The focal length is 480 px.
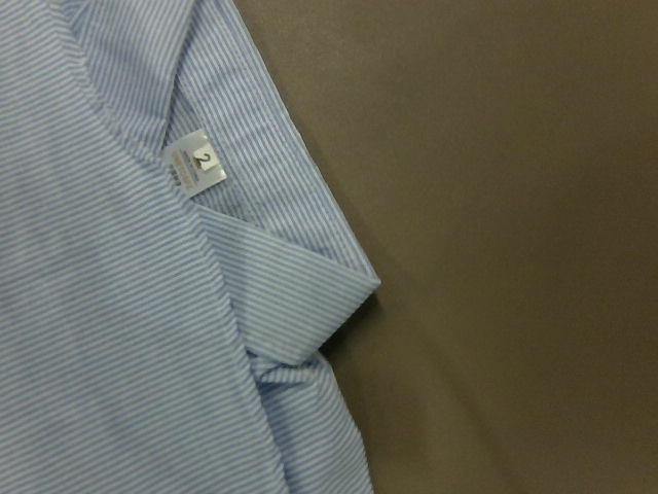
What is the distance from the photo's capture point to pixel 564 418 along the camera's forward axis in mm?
199

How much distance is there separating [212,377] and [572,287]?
0.156m

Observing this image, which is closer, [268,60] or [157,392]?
[157,392]

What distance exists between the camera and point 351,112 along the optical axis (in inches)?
8.41

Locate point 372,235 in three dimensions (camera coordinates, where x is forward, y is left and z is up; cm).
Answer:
(20.7, -1.8, 0.4)

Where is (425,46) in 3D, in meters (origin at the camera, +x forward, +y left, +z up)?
(0.217, -0.043, 0.091)

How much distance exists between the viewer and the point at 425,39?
0.715 ft

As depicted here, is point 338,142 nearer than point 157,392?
No

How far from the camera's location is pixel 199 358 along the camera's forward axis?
0.628 ft

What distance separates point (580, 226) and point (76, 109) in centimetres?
22.6

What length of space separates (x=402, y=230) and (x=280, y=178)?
0.057 m

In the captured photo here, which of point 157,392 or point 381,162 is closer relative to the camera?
point 157,392

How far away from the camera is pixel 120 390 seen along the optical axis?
0.191 m

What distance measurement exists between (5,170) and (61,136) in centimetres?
2.7

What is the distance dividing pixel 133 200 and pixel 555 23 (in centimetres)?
20.7

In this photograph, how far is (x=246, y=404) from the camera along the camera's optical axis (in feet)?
0.619

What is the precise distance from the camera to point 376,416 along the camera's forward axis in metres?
0.198

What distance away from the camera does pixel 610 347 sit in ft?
0.664

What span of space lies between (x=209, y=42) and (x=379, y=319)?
0.143 m

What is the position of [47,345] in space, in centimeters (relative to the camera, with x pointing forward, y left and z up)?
(19.2, 11.4, -4.0)

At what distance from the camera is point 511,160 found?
0.212 metres
